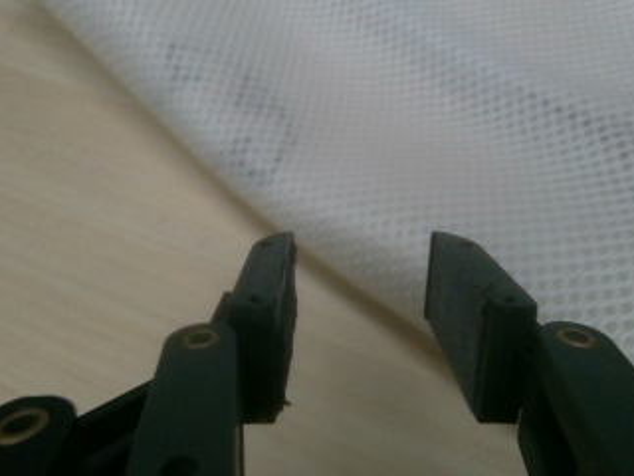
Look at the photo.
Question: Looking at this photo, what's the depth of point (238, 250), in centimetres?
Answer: 15.8cm.

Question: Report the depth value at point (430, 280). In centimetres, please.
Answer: 9.8cm.

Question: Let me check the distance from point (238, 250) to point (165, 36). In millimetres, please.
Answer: 94mm.

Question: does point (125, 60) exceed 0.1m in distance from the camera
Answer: Yep.

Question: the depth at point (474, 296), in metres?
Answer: 0.076m.

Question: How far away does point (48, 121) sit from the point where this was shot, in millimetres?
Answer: 182mm.

